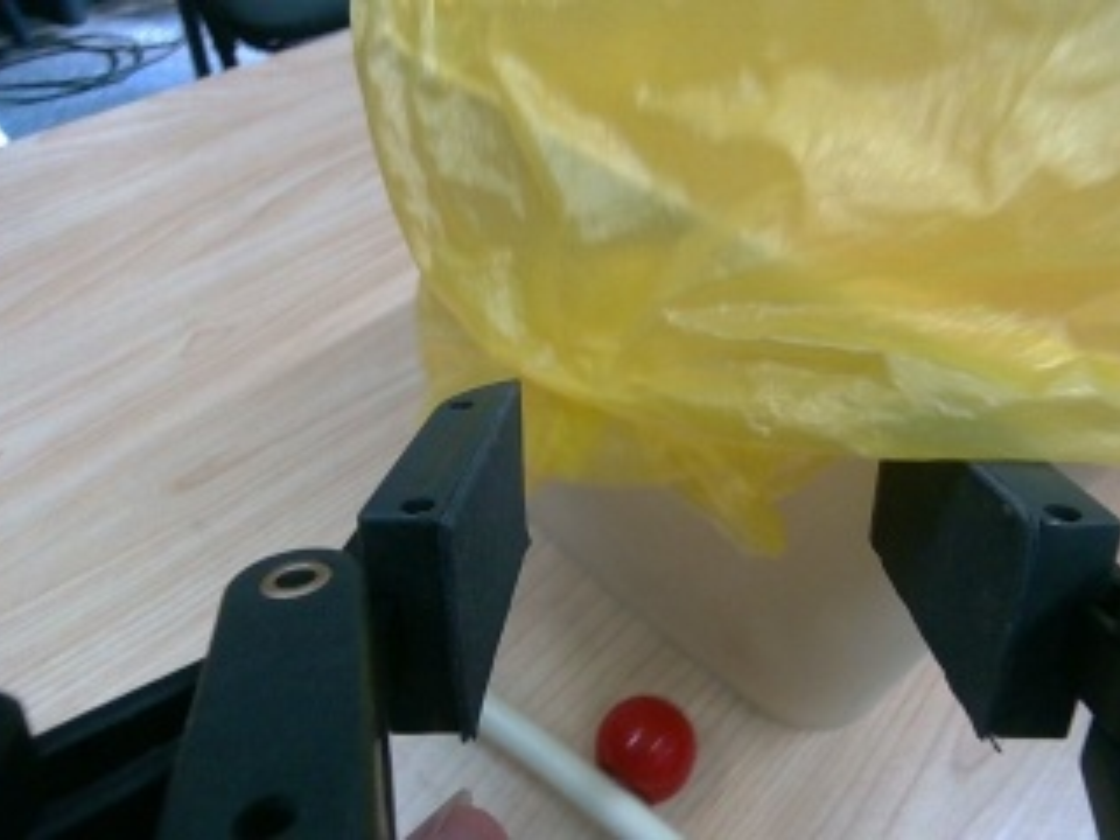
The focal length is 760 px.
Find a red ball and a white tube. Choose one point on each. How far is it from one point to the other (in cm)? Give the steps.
Red ball: at (645, 733), depth ≈ 18.0 cm
White tube: at (614, 810), depth ≈ 17.1 cm
Gap across the image ≈ 1.6 cm
Depth gap = 18.0 - 17.1 = 0.9 cm
Straight-line distance = √(gap across the image² + depth gap²) = √(1.6² + 0.9²) = 1.8 cm
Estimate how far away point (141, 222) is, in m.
0.329
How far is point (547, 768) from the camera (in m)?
0.177
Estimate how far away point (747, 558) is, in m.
0.171
